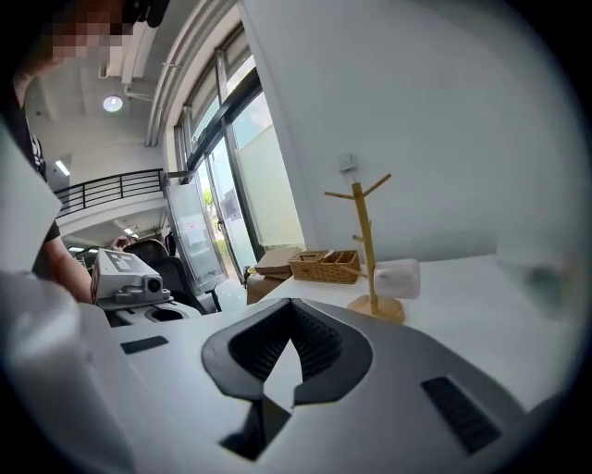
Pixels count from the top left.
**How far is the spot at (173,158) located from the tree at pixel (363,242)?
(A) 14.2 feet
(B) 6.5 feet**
A

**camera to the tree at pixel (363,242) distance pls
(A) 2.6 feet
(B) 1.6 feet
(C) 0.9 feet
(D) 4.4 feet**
C

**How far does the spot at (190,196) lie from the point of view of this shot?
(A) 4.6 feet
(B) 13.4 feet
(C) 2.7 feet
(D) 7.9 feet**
D

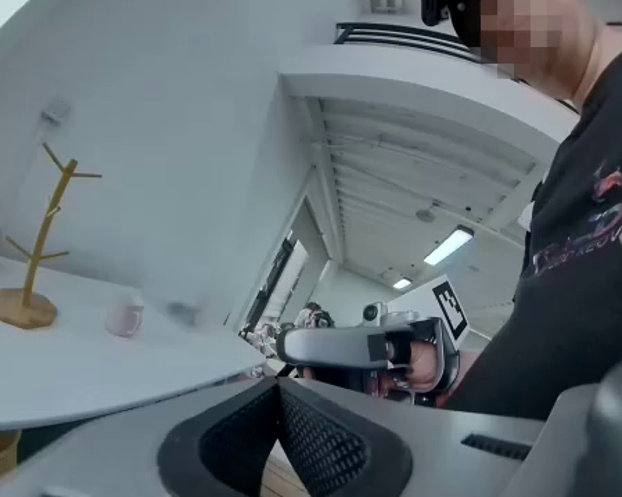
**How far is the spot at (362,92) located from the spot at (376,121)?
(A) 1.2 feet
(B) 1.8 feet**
B

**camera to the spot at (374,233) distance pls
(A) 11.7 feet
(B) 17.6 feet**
A

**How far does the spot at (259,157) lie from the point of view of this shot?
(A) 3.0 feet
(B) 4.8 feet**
B

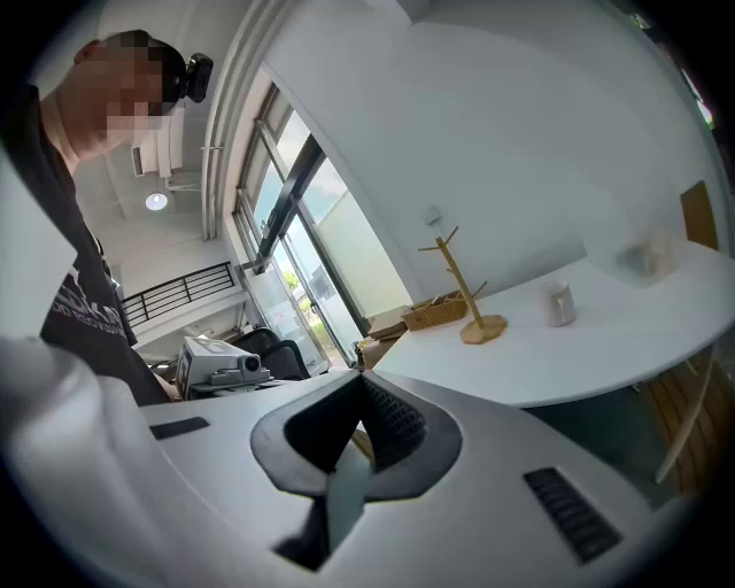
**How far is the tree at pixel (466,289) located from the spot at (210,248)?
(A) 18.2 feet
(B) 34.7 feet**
A

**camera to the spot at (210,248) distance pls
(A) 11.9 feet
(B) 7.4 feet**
A

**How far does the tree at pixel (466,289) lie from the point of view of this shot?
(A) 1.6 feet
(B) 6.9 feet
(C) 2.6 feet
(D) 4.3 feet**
A

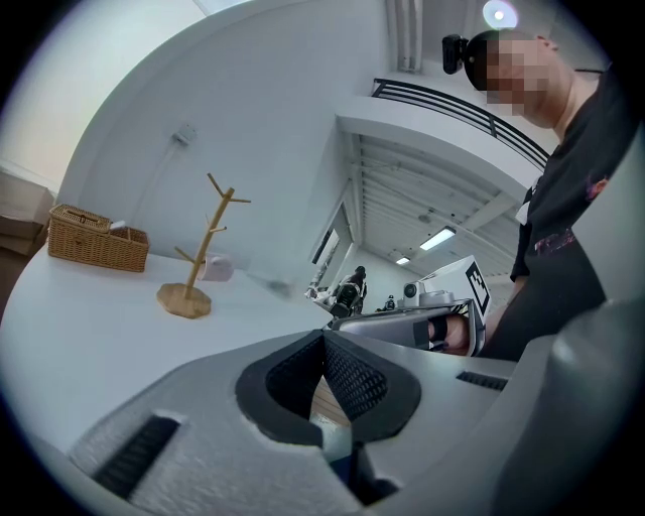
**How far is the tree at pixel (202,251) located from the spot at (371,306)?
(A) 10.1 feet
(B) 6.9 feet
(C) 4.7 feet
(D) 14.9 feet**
D

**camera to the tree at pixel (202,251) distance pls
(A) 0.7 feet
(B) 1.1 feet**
B

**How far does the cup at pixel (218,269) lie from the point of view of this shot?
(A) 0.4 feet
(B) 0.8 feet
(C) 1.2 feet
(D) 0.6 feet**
C

